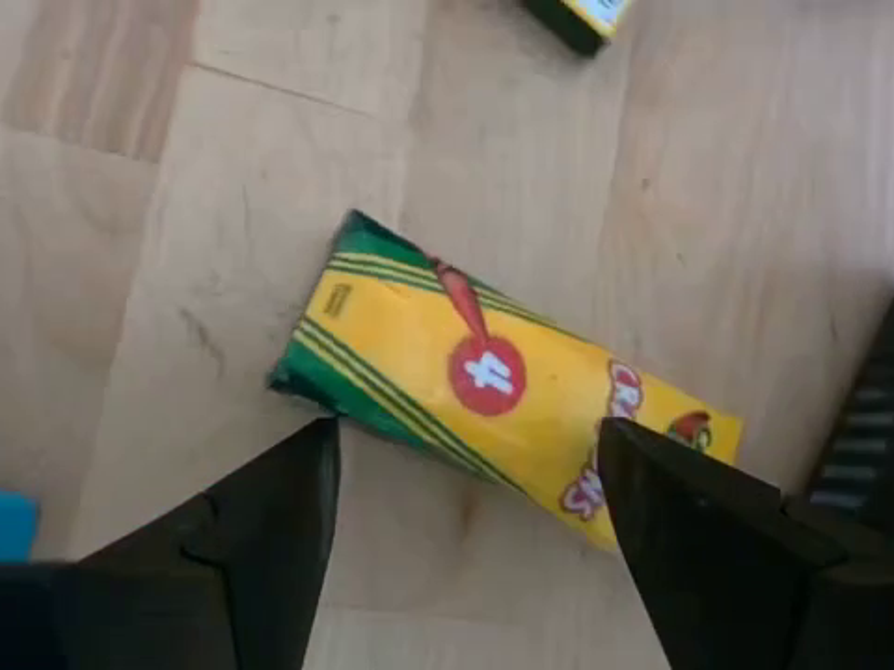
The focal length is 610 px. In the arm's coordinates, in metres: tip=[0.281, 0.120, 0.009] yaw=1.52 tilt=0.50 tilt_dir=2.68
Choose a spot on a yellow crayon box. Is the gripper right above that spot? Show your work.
Yellow crayon box: at (505, 388)
Going straight down, the gripper lands at: (473, 440)
Offset right in the picture ≈ 0.006 m
Offset up in the picture ≈ 0.009 m
Picture right, in the arm's axes = (cos(yaw), sin(yaw)) = (cos(1.52), sin(1.52)) = (0.051, 0.999)
Picture up, in the arm's axes = (-sin(yaw), cos(yaw)) = (-0.999, 0.051)
Move = offset right · picture right + offset up · picture up = 0.006 · (0.051, 0.999) + 0.009 · (-0.999, 0.051) = (-0.009, 0.006) m
Goal = tip + move = (0.281, 0.120) + (-0.009, 0.006) = (0.272, 0.126) m
Length of the move = √((-0.009)² + 0.006²) = 0.011 m
Lined up (within 0.02 m)? 0.011 < 0.02, so yes
